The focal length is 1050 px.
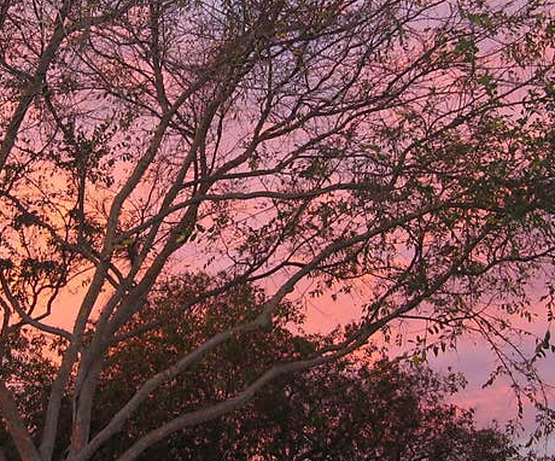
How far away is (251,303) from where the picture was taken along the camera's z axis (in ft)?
54.8

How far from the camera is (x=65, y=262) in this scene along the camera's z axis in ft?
55.1

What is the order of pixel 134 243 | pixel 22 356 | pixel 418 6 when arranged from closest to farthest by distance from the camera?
1. pixel 418 6
2. pixel 134 243
3. pixel 22 356

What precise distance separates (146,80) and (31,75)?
9.00 ft

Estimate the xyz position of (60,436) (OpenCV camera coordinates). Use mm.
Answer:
(-4562, 4330, 22116)

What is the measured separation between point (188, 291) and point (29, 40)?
5.37 m

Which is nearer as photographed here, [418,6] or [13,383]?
[418,6]

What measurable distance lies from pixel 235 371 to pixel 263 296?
5805mm

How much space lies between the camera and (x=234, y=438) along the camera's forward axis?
24.3m

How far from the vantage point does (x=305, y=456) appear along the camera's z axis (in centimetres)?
2422

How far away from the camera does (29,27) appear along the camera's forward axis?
13464 millimetres

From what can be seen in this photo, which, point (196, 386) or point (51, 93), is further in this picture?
point (196, 386)

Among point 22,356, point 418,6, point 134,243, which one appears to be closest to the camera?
point 418,6

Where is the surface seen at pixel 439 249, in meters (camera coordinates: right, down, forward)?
(2.19, 0.25, 14.25)

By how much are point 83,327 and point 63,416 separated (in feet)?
24.5

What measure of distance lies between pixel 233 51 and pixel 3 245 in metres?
5.95

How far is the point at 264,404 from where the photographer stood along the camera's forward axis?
78.8 ft

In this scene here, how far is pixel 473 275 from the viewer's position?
1398 cm

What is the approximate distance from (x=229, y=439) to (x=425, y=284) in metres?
11.1

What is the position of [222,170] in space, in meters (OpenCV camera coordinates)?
(-0.77, -0.84, 14.74)

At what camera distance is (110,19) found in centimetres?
1087

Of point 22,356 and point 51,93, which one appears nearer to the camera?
point 51,93

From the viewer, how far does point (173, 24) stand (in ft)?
44.4
